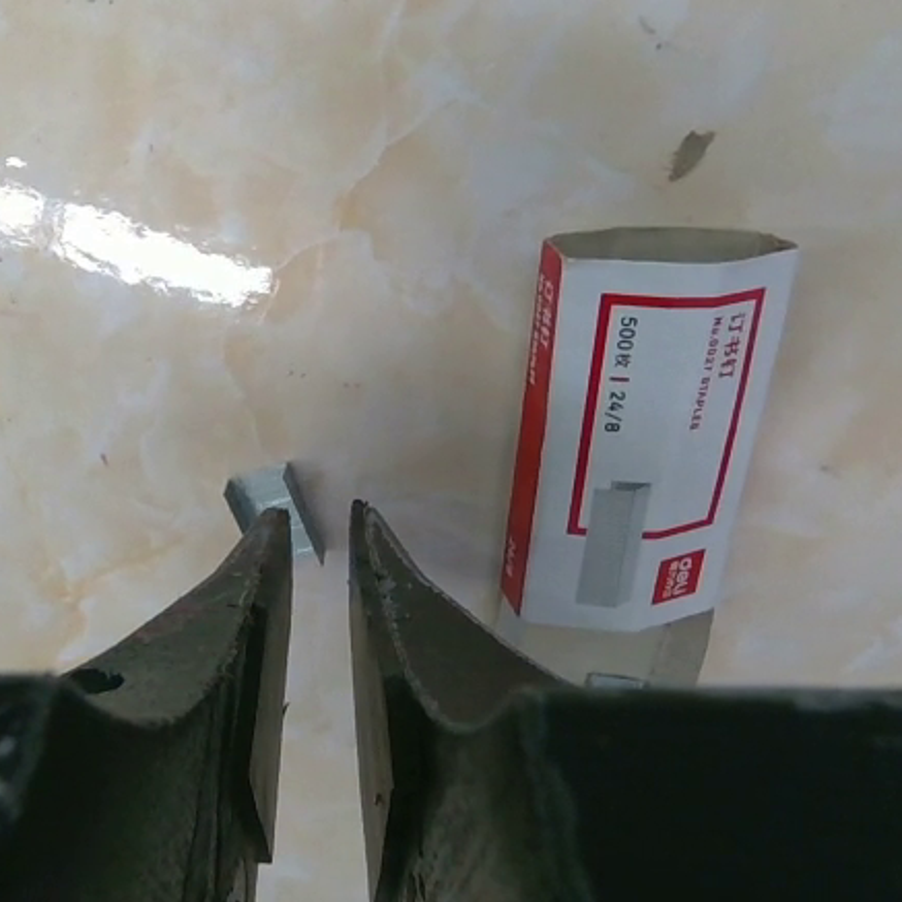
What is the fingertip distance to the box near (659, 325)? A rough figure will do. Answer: 3 inches
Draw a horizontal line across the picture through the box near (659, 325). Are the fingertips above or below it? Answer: below
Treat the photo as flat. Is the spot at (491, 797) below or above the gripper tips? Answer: below
